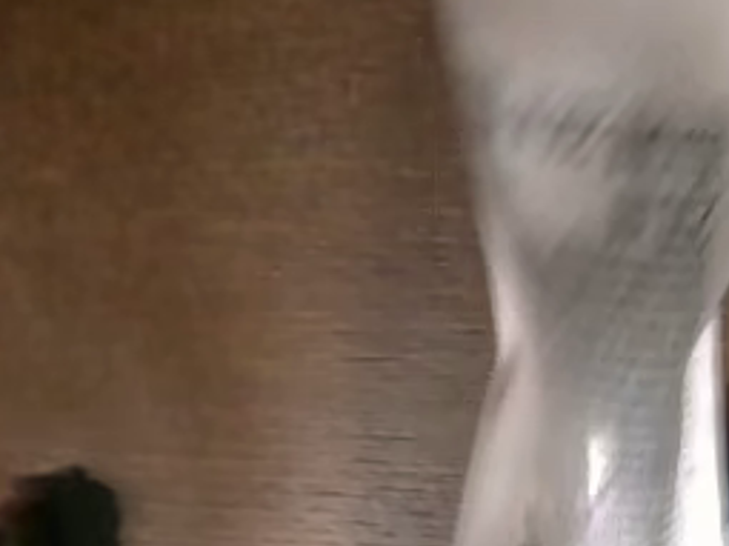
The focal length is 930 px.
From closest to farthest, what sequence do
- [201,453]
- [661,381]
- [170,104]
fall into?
[661,381]
[170,104]
[201,453]

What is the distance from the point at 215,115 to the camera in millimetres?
168

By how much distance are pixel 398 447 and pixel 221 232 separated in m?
0.051

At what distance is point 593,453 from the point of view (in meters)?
0.110

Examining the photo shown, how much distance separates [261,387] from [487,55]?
10.1 cm

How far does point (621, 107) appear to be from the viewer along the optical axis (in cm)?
9.2

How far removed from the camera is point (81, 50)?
0.174 metres

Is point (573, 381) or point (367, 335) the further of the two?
point (367, 335)

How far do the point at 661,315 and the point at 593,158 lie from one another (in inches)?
0.79

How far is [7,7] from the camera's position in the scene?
0.177 metres

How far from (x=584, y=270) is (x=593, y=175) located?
11 mm

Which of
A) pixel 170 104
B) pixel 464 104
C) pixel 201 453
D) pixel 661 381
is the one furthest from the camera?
pixel 201 453

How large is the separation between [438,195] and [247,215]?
3.7 centimetres

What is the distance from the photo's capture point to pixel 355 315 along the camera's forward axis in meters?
0.170

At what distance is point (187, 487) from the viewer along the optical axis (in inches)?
7.80

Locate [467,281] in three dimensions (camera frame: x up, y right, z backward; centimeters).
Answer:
(-0.1, 1.8, -16.0)

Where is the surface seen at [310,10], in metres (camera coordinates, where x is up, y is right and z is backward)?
(0.044, -0.009, -0.154)

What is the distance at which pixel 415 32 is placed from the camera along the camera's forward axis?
0.488ft

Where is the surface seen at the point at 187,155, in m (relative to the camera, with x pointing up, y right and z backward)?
(0.021, -0.031, -0.173)

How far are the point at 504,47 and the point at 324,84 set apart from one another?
66 millimetres

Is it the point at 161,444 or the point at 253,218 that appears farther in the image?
the point at 161,444

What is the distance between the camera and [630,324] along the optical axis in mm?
102

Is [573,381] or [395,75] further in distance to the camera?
[395,75]
